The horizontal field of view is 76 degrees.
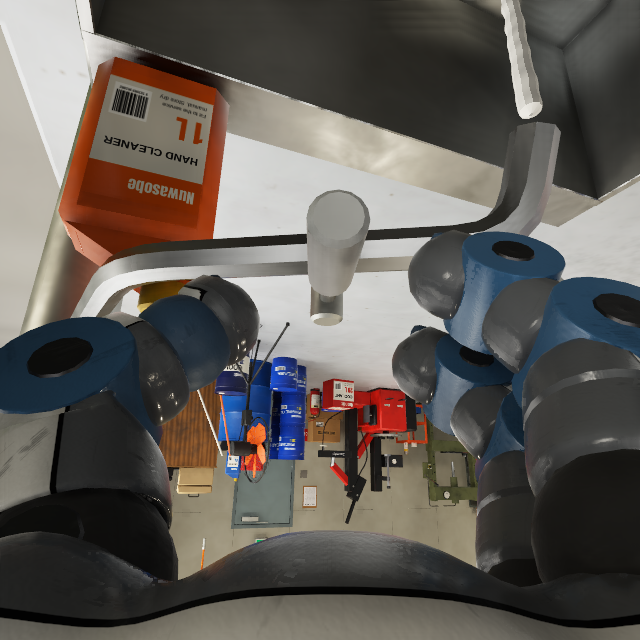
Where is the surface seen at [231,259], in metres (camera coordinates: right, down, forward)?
(-0.045, -0.031, 0.206)

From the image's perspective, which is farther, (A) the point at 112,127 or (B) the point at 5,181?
(B) the point at 5,181

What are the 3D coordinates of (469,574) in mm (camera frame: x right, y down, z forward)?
(14, 23, 37)

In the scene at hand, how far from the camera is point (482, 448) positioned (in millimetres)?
97

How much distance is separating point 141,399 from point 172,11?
357 mm

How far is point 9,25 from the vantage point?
1084 mm

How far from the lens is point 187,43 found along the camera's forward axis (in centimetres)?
31.2

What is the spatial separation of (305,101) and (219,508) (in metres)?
6.58

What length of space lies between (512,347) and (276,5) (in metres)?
0.41

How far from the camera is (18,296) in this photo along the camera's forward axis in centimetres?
294.8

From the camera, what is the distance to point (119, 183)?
0.26 meters

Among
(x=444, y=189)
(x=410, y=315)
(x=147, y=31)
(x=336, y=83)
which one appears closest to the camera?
(x=147, y=31)

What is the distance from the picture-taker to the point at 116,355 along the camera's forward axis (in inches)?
3.04

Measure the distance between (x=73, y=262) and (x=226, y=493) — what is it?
641.0 cm

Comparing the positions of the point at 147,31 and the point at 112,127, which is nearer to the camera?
the point at 112,127

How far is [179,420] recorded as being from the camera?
470.8 cm

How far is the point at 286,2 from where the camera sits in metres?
0.37

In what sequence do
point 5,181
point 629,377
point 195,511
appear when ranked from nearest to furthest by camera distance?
point 629,377, point 5,181, point 195,511

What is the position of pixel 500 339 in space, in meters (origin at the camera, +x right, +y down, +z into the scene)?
(0.036, 0.004, 0.082)

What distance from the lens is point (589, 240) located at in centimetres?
203.7

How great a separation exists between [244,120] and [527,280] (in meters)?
0.34

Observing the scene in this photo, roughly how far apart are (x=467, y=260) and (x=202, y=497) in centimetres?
669.3

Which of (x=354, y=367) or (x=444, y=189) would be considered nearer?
(x=444, y=189)
